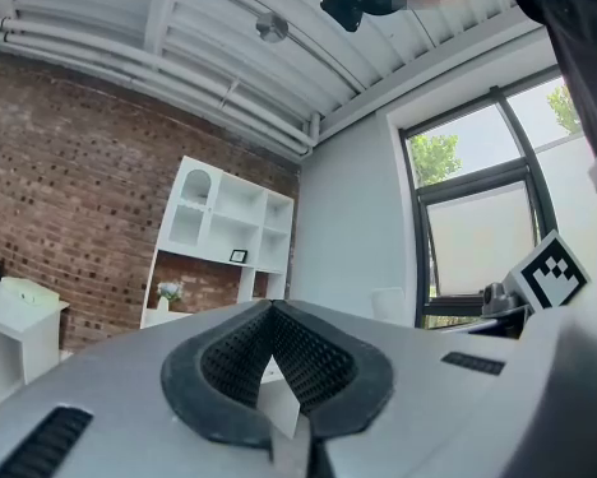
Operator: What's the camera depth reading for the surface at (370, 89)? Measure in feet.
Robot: 4.7
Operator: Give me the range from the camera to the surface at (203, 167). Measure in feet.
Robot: 3.8
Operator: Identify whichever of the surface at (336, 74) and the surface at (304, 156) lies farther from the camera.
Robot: surface at (304, 156)
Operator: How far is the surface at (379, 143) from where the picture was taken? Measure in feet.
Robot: 4.9
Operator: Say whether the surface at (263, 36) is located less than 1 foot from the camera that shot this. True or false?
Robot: false
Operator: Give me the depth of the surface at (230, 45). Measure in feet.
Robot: 3.3
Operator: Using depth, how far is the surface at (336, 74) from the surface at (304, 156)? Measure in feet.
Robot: 2.9
